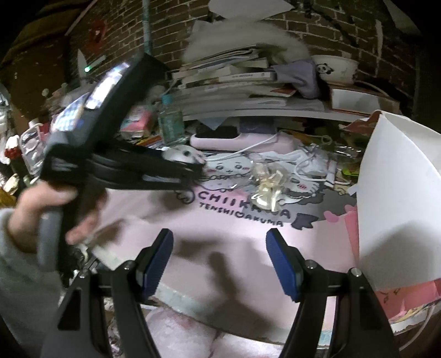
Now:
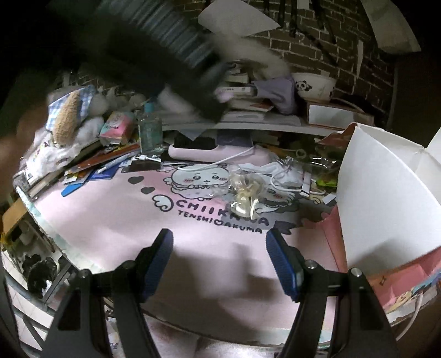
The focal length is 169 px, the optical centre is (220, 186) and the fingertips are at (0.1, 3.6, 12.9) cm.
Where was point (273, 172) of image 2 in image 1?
[297, 160]
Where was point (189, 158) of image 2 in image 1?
[211, 147]
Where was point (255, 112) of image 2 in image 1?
[277, 98]
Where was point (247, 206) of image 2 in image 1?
[268, 198]
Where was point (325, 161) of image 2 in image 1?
[349, 150]
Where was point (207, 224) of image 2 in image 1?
[228, 216]
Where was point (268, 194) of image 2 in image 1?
[292, 184]
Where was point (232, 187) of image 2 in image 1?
[254, 177]
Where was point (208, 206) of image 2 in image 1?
[229, 198]
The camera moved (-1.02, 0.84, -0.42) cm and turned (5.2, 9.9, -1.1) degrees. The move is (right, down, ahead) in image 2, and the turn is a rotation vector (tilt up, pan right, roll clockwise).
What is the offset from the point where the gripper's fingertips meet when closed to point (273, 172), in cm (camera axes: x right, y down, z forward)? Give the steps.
In image 1: (297, 160)
Lens distortion: small
With the camera's turn undone = (297, 160) rotated by (-5.2, -9.9, 1.1) degrees = (264, 178)
Parallax in x = 264 - 273 = -9 px, too small to triangulate
Depth: about 29.5 cm
Right of the camera: about 9.5 cm
Down from the camera: about -2.6 cm
From the fingertips = (right, down, depth) - fingertips = (9.5, -2.6, 29.5) - (0.1, 3.6, 12.9) = (9.4, -6.2, 16.6) cm
Would closing now pinch that exact spot? no
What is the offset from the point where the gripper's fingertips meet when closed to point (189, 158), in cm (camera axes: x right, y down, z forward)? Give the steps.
In image 1: (211, 147)
Lens distortion: small
With the camera's turn undone = (211, 147) rotated by (-5.2, -9.9, 1.1) degrees = (182, 162)
Parallax in x = 182 - 189 = -7 px, too small to triangulate
Depth: about 31.4 cm
Right of the camera: about -5.9 cm
Down from the camera: about -5.3 cm
From the fingertips = (right, down, depth) - fingertips = (-5.9, -5.3, 31.4) - (0.1, 3.6, 12.9) = (-6.0, -8.9, 18.5) cm
Would closing now pinch that exact spot? no
